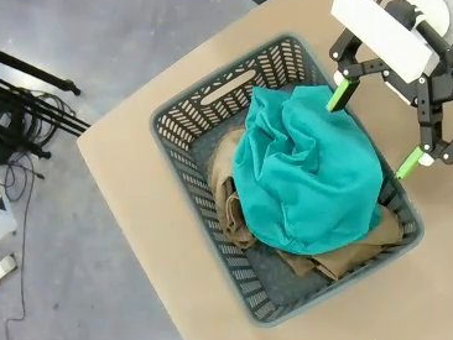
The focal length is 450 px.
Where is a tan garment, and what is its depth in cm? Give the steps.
Position in the image: (219, 167)
Opposite edges: (224, 134), (235, 244)
Size in pixels = sqrt((235 - 224)^2 + (244 - 134)^2) = 111 px
Physical size ≈ 14.1 cm
Depth = focal length * physical size / size in pixels = 450 * 14.1 / 111 = 57.2 cm
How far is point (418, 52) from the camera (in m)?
0.250
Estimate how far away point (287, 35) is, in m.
0.518
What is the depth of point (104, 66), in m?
1.751
